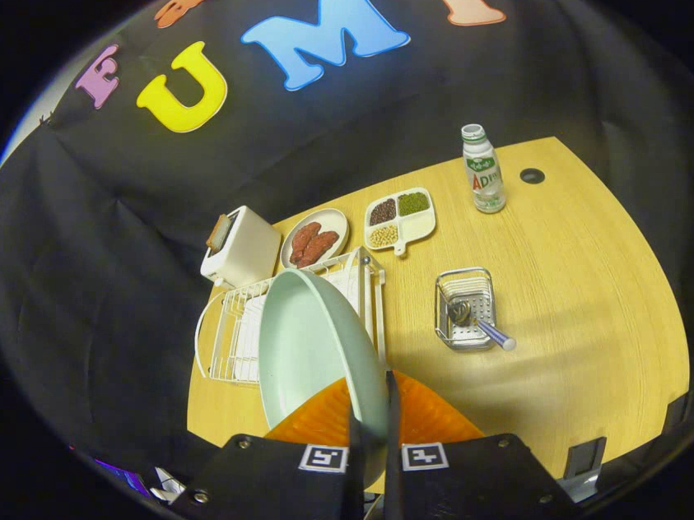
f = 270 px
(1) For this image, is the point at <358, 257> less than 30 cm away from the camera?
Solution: No
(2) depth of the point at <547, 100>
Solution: Measured from the camera, the point at <547, 100> is 45.7 cm away.
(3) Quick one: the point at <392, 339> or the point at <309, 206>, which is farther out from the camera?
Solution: Between the point at <309, 206> and the point at <392, 339>, the object deeper in the scene is the point at <309, 206>.
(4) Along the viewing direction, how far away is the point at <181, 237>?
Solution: From the lens, the point at <181, 237> is about 96.6 cm away.
